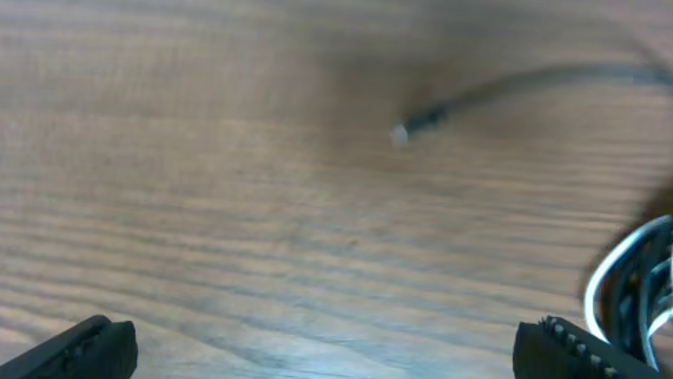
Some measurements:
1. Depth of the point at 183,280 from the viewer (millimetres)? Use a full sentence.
The z-distance from the camera to the point at 183,280 is 263 millimetres.
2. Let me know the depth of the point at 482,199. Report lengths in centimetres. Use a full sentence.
The point at 482,199 has a depth from the camera of 25.3 centimetres.
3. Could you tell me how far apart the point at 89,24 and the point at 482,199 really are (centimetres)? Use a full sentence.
The real-world distance between the point at 89,24 and the point at 482,199 is approximately 27.5 centimetres.
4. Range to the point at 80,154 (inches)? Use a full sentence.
The point at 80,154 sits 11.0 inches from the camera.
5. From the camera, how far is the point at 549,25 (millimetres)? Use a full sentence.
Along the camera's viewing axis, the point at 549,25 is 262 millimetres out.
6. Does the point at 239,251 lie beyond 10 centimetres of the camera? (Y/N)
Y
